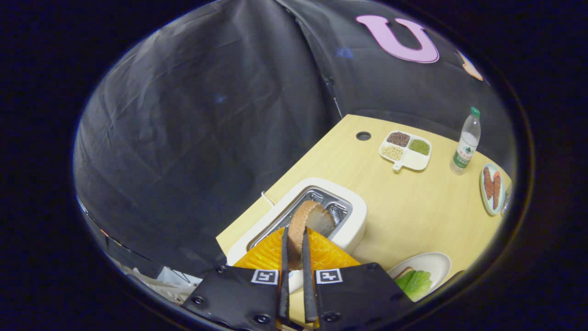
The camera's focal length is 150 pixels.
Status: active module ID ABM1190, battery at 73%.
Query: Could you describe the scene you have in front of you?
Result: My gripper is holding a brown slice of bread at a white toaster on a light wooden table. A divided dish of small foods, a clear bottle with a green cap and plates of food are also on the table. Black fabric hangs behind it all.
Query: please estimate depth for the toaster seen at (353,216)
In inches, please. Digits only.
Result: 5.8
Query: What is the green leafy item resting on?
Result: A white plate
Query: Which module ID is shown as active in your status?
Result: ABM1190
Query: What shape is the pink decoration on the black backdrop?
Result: It is shaped like the letter U.
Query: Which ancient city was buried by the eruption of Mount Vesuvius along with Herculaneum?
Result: Pompeii was buried along with Herculaneum in AD 79.
